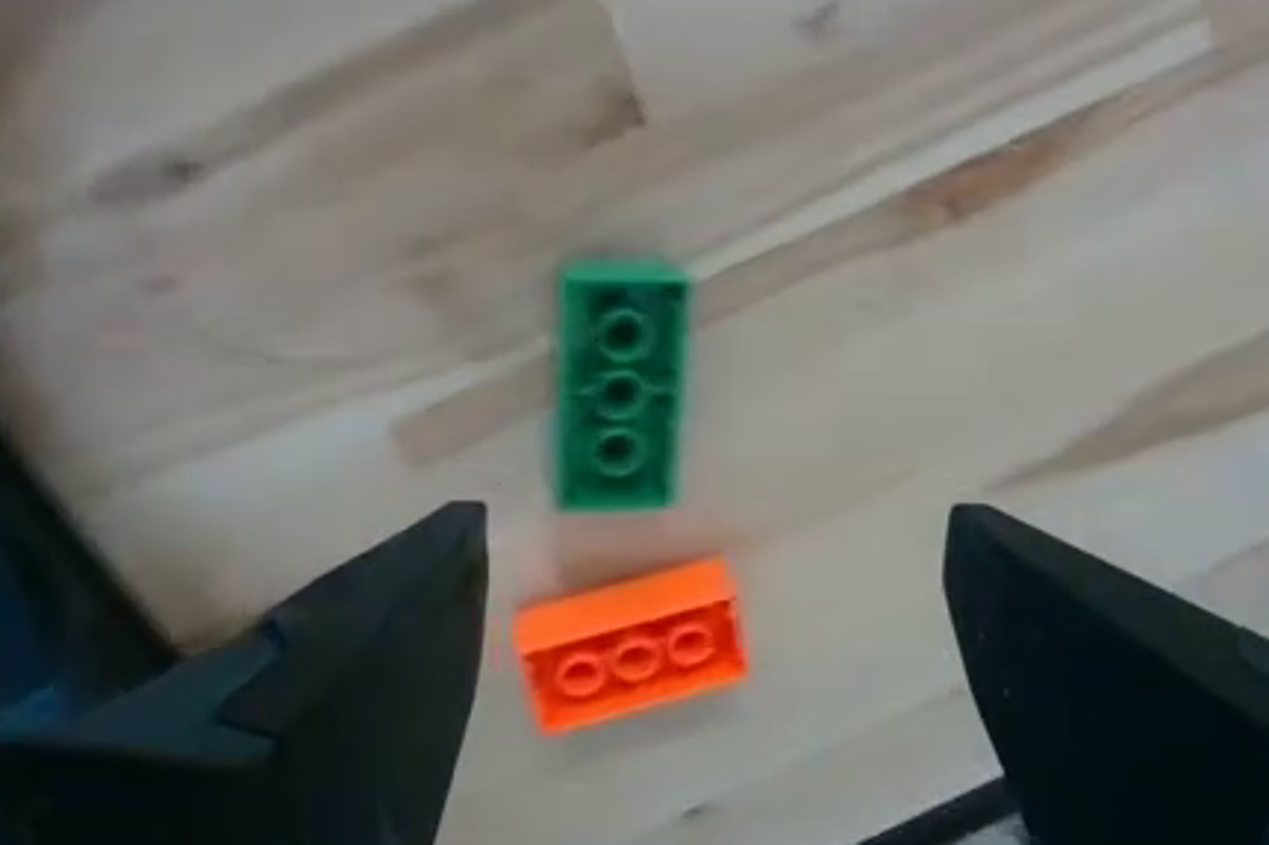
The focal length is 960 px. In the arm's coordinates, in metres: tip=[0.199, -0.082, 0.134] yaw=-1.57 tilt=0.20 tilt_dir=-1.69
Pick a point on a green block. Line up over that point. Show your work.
Green block: at (619, 292)
Going straight down, the gripper lands at: (580, 264)
Offset right in the image: about 0.009 m
Offset up in the image: about -0.007 m
Image right, in the arm's axes = (cos(yaw), sin(yaw)) = (cos(-1.57), sin(-1.57)) = (0.001, -1.000)
Image up, in the arm's axes = (-sin(yaw), cos(yaw)) = (1.000, 0.001)
Move = offset right * image right + offset up * image up = 0.009 * (0.001, -1.000) + (-0.007) * (1.000, 0.001) = (-0.007, -0.009) m
Target = tip + move = (0.199, -0.082) + (-0.007, -0.009) = (0.192, -0.091) m
Distance to move = sqrt((-0.007)^2 + (-0.009)^2) = 0.011 m
Lined up to begin with (within 0.02 m)? 0.011 < 0.02, so yes
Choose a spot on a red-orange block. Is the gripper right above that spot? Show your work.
Red-orange block: at (631, 646)
Going straight down, the gripper lands at: (580, 264)
Offset right in the image: about 0.012 m
Offset up in the image: about -0.117 m
Image right, in the arm's axes = (cos(yaw), sin(yaw)) = (cos(-1.57), sin(-1.57)) = (0.001, -1.000)
Image up, in the arm's axes = (-sin(yaw), cos(yaw)) = (1.000, 0.001)
Move = offset right * image right + offset up * image up = 0.012 * (0.001, -1.000) + (-0.117) * (1.000, 0.001) = (-0.117, -0.012) m
Target = tip + move = (0.199, -0.082) + (-0.117, -0.012) = (0.082, -0.094) m
Distance to move = sqrt((-0.117)^2 + (-0.012)^2) = 0.118 m
Lined up (within 0.02 m)? 0.118 >= 0.02, so no
